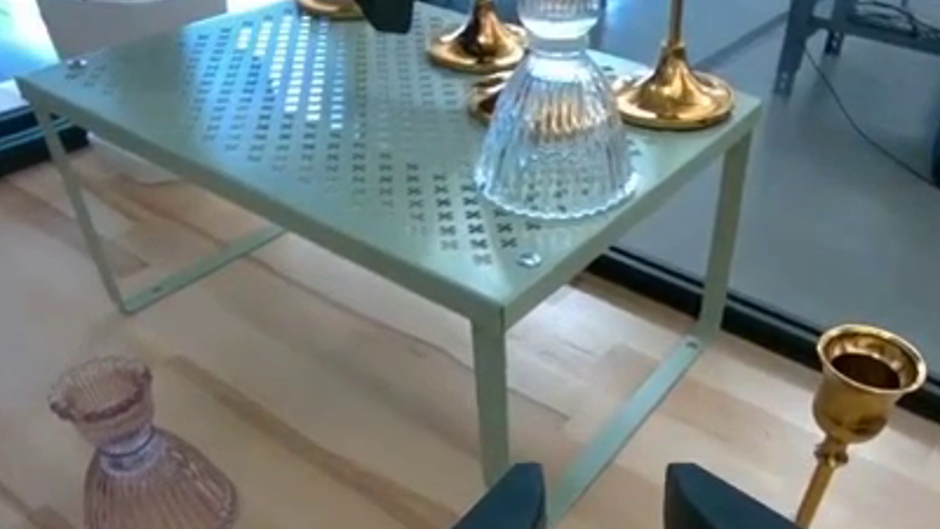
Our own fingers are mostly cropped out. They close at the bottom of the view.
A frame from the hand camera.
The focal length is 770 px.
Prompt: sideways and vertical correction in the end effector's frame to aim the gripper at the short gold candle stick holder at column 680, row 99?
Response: 5.3 cm to the right, then 5.0 cm up

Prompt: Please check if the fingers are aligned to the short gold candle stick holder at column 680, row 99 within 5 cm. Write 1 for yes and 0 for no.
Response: 0

